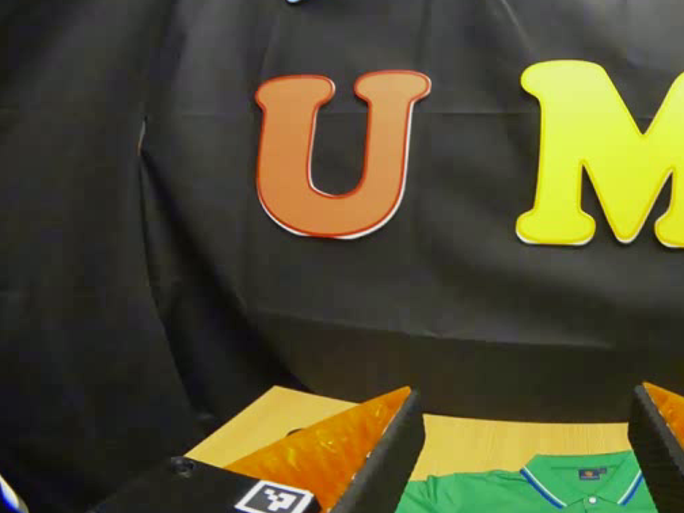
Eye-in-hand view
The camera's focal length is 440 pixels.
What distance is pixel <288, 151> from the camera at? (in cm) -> ~72.3 cm.
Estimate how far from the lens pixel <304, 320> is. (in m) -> ~0.767 m.
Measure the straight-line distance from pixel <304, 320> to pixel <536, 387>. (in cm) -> ~41.0 cm.
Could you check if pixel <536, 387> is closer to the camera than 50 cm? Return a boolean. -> False
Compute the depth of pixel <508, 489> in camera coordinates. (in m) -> ~0.475 m.
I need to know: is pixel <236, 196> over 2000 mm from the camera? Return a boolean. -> False
